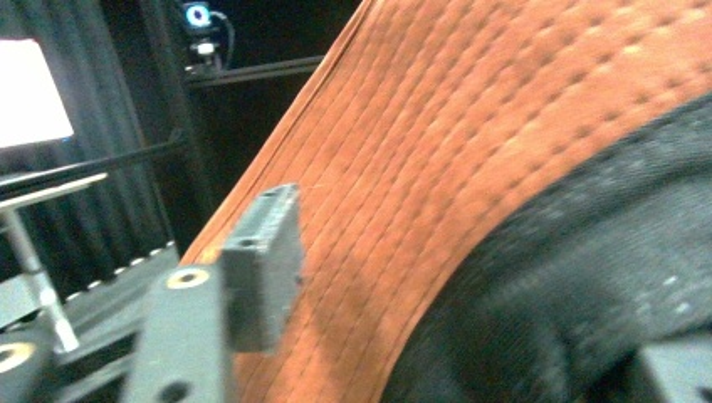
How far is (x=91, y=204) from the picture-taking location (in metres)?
2.02

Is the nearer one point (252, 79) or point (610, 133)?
point (610, 133)

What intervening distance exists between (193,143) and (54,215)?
121.2 centimetres

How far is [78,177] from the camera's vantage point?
1.09 meters

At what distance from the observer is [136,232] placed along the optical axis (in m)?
2.27

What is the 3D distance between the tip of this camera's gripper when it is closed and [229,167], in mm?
1366

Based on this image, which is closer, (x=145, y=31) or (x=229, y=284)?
(x=229, y=284)

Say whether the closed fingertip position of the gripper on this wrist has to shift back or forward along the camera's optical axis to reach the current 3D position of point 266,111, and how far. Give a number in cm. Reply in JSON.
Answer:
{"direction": "forward", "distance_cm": 118.6}

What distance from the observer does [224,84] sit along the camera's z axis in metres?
1.22

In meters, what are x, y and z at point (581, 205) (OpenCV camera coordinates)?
(0.051, 0.001, 0.082)

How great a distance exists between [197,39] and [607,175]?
1373mm

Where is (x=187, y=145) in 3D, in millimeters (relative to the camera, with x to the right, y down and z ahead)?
(-588, -198, 1264)

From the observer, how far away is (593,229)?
0.258ft

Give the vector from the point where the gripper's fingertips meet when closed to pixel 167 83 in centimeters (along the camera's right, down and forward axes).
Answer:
(-63.1, -39.9, 107.8)

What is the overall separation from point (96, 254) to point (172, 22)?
61.34 inches

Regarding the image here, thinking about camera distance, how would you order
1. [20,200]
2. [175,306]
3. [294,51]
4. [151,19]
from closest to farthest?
[175,306] → [20,200] → [151,19] → [294,51]

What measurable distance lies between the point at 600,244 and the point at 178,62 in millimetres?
1333

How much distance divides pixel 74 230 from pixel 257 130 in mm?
1388

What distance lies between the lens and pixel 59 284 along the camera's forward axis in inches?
75.22

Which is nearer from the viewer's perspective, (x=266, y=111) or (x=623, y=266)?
(x=623, y=266)

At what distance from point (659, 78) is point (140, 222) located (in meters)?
2.62

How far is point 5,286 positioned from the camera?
1326 mm

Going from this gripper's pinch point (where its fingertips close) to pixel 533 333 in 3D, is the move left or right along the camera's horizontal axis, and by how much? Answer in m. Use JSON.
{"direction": "right", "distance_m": 0.028}

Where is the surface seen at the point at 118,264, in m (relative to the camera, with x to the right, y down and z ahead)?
(-1.432, 0.376, 2.179)

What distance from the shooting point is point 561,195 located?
0.08 m

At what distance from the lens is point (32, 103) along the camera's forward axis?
1363 millimetres

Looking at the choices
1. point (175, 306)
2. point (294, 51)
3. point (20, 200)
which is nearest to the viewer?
point (175, 306)
